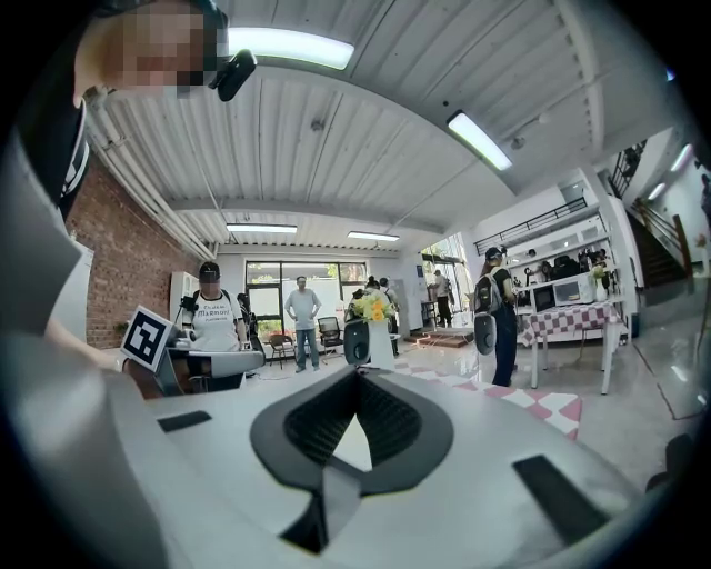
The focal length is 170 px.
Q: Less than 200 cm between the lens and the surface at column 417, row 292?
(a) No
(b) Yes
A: a
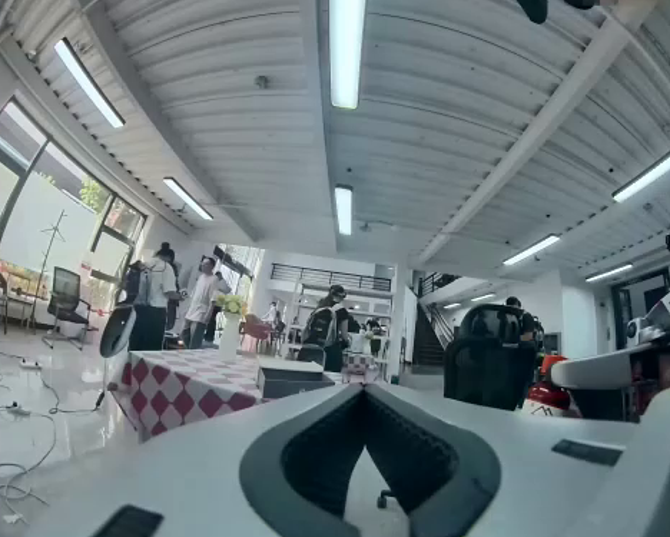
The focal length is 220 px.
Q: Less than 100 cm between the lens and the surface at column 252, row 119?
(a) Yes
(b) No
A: b
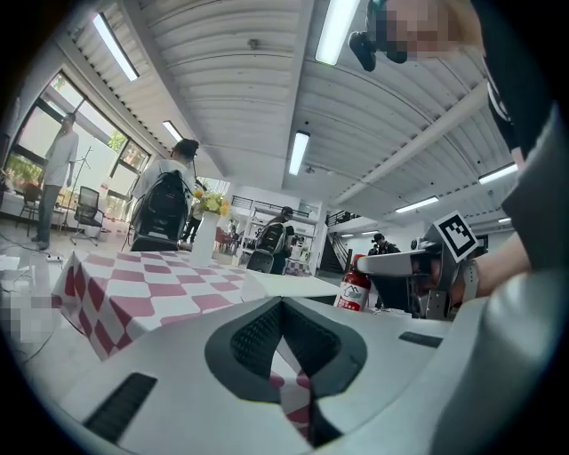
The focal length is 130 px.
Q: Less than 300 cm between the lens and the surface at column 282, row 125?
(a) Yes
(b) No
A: a
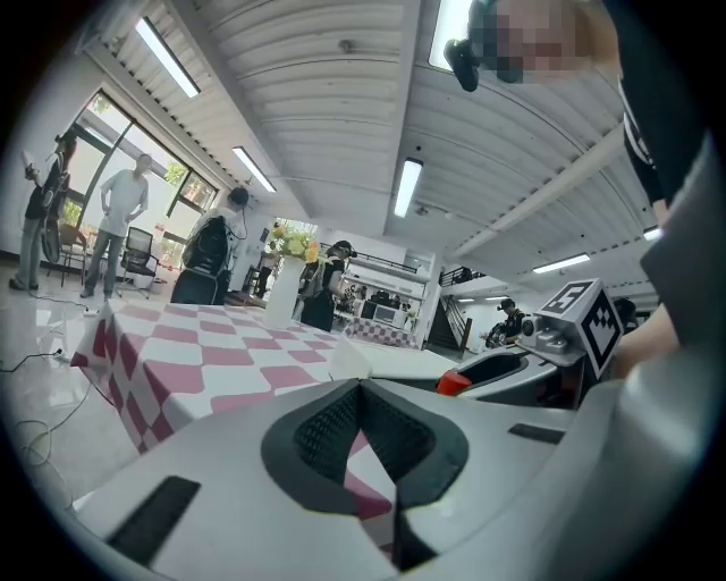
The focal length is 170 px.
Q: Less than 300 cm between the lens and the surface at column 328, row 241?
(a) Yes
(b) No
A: b
